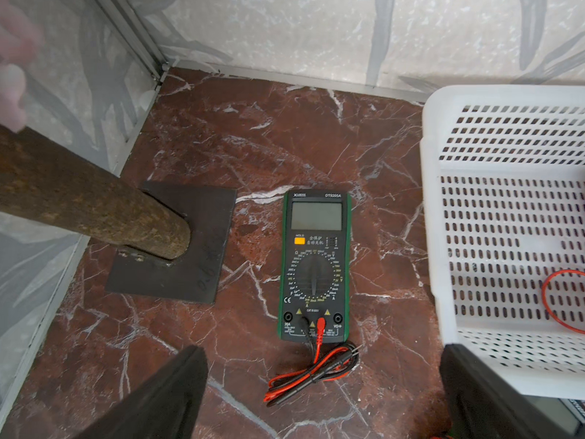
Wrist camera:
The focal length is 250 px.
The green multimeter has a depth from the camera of 12.2 in.
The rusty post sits 6.0 in from the camera.
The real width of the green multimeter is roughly 3.1 in.
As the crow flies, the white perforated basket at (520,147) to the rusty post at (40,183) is 18.0 in.
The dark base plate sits 12.2 in from the camera.
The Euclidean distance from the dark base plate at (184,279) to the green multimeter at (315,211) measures 7.2 in.
